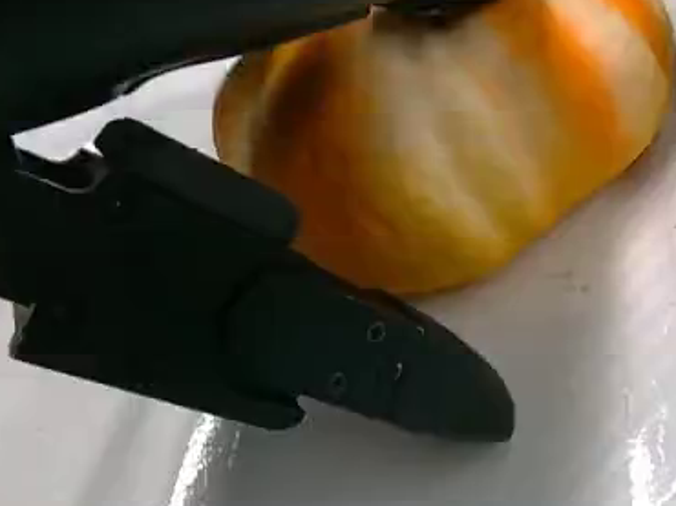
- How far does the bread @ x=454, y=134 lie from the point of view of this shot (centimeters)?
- Estimated at 13.3cm.
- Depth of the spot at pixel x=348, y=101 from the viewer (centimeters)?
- The depth is 13.3cm.
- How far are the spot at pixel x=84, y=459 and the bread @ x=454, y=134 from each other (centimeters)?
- Just about 11.1cm.
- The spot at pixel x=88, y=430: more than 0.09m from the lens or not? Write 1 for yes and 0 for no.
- 1
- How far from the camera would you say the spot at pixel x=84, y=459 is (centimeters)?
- 17.3cm.
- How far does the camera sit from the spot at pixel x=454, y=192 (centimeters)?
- Roughly 13.6cm from the viewpoint.
